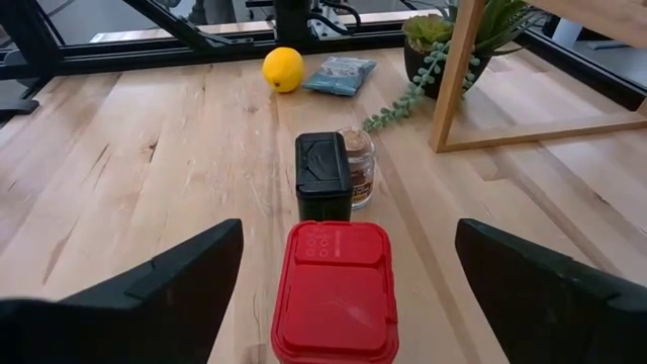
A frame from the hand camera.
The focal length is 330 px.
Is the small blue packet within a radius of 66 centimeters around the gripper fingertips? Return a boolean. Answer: true
